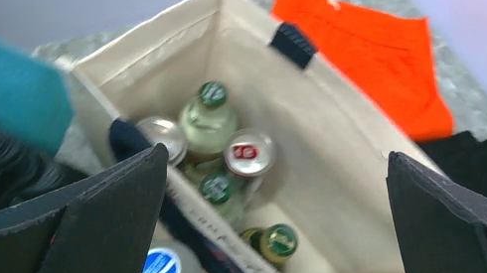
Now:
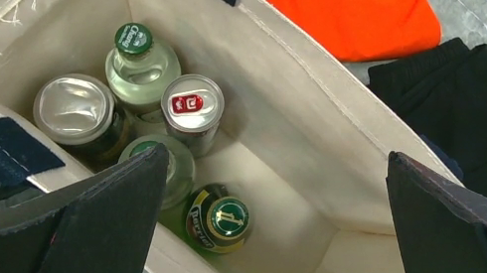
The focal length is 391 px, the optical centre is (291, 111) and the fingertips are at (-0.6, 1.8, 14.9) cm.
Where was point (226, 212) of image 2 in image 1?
[280, 234]
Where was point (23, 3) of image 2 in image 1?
[154, 52]
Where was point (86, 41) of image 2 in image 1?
[171, 93]
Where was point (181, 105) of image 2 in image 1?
[240, 153]
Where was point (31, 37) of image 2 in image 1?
[146, 79]
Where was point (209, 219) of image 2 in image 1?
[263, 241]
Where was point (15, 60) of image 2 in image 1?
[130, 95]
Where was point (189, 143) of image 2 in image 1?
[239, 189]
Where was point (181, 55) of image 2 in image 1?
[239, 115]
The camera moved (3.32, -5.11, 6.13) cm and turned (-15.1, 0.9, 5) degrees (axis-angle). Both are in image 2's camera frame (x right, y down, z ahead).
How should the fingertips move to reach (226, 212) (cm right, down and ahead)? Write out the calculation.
Match in image 1: (280, 234)
Lens distortion: small
Without the rotation = (280, 234) rotated by (15.1, -0.9, -5) degrees = (280, 128)
Shift in y = 128 - 212 = -84 px
Pixels from centre = 128 - 111 = 17 px
Depth = (focal length * move down - pixels from centre * move ahead) / shift = (391 * (-5.11) - 17 * 6.13) / (-84) = (-1998.01 - 104.21) / (-84) = -2102.22 / (-84) = 25.0 cm
Right of the camera = (x - centre x) * depth / focal length = (226 - 291) * 25.0 / 391 = -4.2 cm
Down from the camera = (y - centre y) * depth / focal length = (212 - 111) * 25.0 / 391 = 6.5 cm
From the fingertips = (right, down, depth) - fingertips = (-4.2, 6.5, 25.0) - (-0.6, 1.8, 14.9) = (-3.6, 4.7, 10.1) cm
Between the fingers? no
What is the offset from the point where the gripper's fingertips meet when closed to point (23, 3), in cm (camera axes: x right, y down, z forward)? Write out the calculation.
Match in image 1: (154, 52)
Lens distortion: small
Without the rotation = (154, 52) rotated by (15.1, -0.9, -5) degrees = (127, -47)
Shift in x = 127 - 23 = 104 px
Pixels from centre = 127 - 291 = -164 px
Depth = (focal length * move right - pixels from centre * move ahead) / shift = (391 * 3.32 - (-164) * 6.13) / 104 = (1298.12 - (-1005.32)) / 104 = 2303.44 / 104 = 22.1 cm
Right of the camera ~ -15.4 cm
Down from the camera ~ -6.3 cm
From the fingertips = (right, down, depth) - fingertips = (-15.4, -6.3, 22.1) - (-0.6, 1.8, 14.9) = (-14.8, -8.1, 7.2) cm
Between the fingers? no
